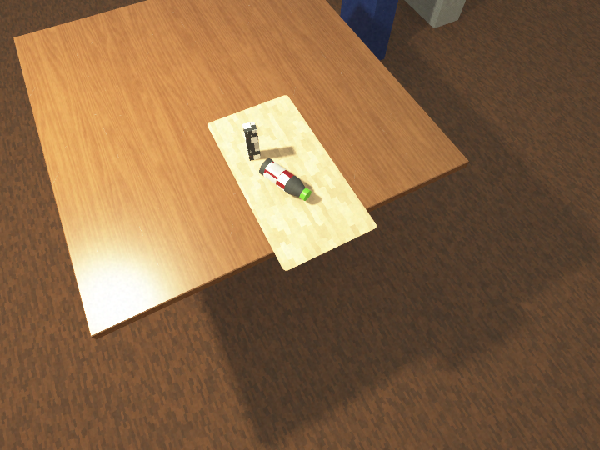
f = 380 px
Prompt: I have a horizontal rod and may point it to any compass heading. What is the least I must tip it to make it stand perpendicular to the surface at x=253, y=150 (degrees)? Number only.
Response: 0

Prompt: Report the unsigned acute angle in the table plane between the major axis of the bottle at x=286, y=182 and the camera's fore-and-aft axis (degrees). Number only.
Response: 51

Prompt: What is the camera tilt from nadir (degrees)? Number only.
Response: 28

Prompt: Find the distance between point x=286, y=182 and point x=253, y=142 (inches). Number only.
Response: 5.3

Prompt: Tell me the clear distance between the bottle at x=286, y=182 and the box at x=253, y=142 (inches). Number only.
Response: 1.6

